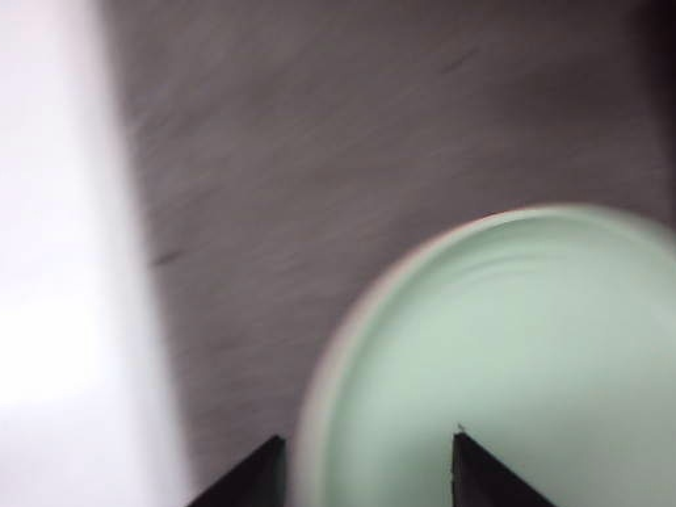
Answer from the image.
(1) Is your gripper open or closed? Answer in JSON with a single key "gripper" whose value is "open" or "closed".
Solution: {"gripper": "open"}
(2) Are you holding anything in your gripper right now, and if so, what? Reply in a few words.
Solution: Possibly the rim of a round, pale green dish
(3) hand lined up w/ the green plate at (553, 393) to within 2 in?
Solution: Nope.
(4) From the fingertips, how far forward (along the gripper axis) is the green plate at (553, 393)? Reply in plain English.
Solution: About 4.7 in.
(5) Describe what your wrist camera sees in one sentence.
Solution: A blurry close-up shows a round, pale green dish on a greyish-brown surface, with a bright white object along the left side and two dark gripper fingertips at the bottom.
